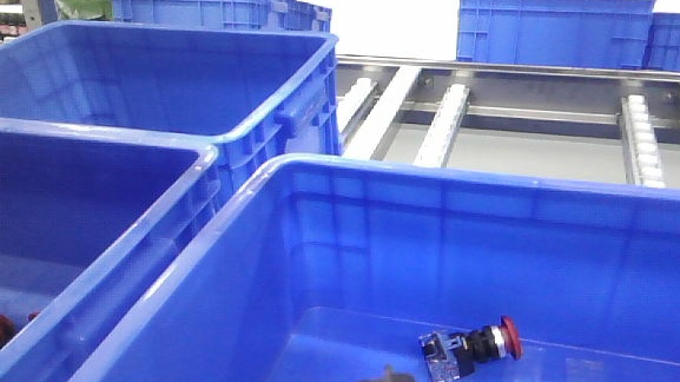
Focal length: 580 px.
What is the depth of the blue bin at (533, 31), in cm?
128.3
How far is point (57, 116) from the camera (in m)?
0.843
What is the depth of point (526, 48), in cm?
137.1
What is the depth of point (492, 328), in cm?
48.0
